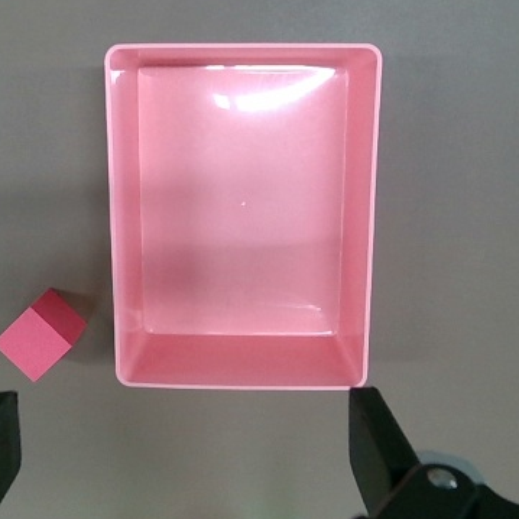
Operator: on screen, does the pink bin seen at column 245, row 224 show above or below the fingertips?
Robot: above
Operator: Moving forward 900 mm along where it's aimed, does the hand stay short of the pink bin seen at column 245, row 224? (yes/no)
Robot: no
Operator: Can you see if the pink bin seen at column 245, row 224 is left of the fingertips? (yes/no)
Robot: no
